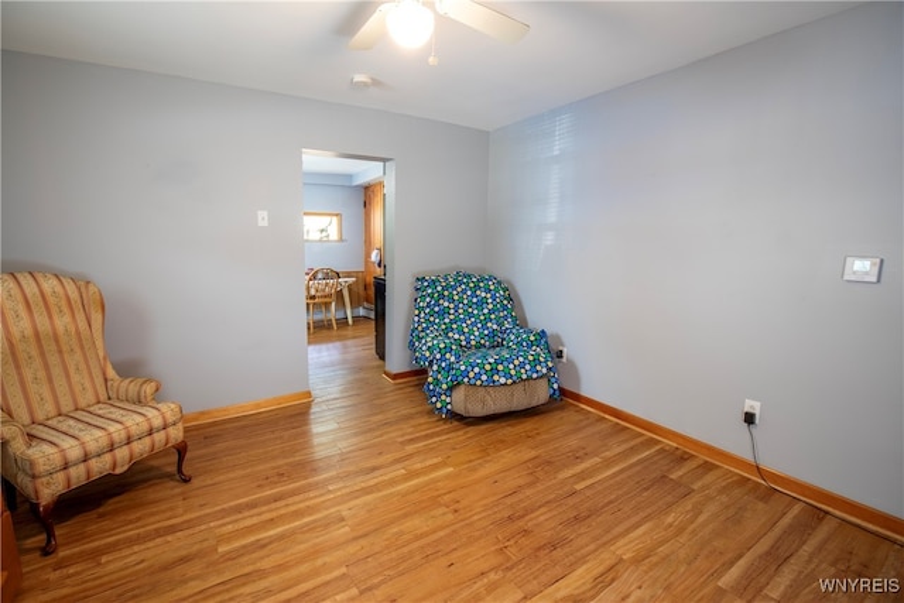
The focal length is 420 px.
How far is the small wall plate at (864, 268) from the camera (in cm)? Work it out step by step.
Edge pixels: (842, 270), (881, 270)
Physical size ≈ 16.9 cm
Size in pixels = 881 - 842 = 39 px
Distance from the camera = focal length * physical size / size in pixels = 420 * 16.9 / 39 = 182.0 cm
